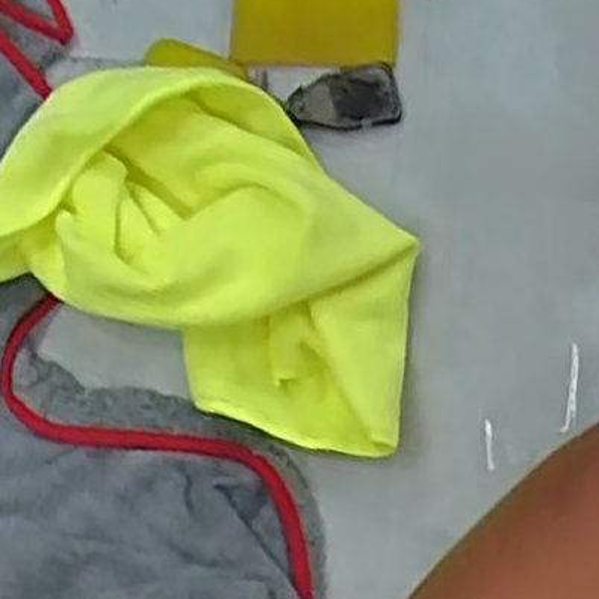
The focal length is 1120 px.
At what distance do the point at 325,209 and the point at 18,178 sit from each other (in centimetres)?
17.0

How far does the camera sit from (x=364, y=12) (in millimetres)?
686

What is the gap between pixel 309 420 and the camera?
1.967ft

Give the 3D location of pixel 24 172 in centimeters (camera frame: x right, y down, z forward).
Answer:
(-15.0, -7.0, 61.9)

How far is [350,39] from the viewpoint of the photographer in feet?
2.238

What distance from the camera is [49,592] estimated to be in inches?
23.08

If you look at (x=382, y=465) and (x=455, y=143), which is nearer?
(x=382, y=465)

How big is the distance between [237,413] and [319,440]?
0.045 m

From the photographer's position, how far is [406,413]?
596 millimetres

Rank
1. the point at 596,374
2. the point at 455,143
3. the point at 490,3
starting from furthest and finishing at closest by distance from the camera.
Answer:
the point at 490,3 → the point at 455,143 → the point at 596,374

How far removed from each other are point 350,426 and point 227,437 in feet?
0.219

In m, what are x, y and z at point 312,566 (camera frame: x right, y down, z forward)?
(0.007, 0.137, 0.580)

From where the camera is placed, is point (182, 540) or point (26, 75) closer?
point (182, 540)

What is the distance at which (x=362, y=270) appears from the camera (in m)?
0.593

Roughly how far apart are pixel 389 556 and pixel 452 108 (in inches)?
10.42

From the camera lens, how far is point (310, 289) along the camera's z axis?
596 mm

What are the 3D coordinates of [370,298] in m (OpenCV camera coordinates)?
(0.038, 0.000, 0.601)

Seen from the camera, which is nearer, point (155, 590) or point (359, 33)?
point (155, 590)

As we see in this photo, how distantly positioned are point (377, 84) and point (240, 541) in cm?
28.1

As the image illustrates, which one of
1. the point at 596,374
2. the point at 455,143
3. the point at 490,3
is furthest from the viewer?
the point at 490,3

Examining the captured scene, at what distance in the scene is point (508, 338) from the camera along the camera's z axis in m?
0.613

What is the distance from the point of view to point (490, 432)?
1.933 ft

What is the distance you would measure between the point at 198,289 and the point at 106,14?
0.741 ft
